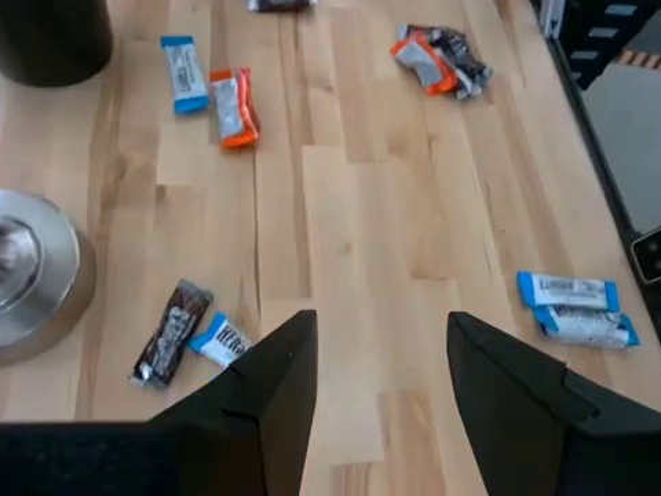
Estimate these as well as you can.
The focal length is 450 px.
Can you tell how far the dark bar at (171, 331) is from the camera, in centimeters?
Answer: ~33.4 cm
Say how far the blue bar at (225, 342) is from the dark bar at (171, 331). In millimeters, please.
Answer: ~41 mm
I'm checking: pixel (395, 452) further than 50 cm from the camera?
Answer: No
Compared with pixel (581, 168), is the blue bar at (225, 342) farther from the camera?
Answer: No
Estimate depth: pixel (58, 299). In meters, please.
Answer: ~0.322 m
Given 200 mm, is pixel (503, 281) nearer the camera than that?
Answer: No
